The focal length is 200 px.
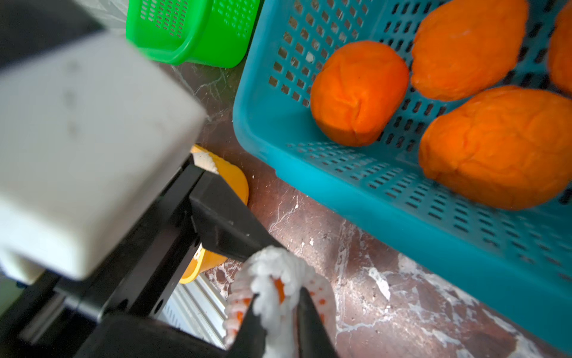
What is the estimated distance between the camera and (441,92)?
5.35 inches

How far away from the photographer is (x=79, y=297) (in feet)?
0.227

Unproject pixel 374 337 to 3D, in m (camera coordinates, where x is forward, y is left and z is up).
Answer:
(0.184, -0.087, -0.135)

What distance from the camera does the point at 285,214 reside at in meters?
0.251

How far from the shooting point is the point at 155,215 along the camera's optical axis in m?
0.091

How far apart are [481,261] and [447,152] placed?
0.065 m

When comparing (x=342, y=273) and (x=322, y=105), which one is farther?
(x=342, y=273)

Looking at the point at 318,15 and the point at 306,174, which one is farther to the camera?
the point at 318,15

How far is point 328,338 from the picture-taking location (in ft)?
0.211

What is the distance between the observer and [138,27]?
0.359 metres

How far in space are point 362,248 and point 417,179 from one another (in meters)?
0.082

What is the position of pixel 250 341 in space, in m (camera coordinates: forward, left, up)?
(0.063, 0.009, -0.047)

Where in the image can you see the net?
(275, 272)

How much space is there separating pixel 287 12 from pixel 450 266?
17.5 centimetres

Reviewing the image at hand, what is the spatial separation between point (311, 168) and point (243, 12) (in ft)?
0.864

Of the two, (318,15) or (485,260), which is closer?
(485,260)

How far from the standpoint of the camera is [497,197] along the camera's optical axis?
0.111 m

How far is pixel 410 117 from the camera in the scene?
177mm
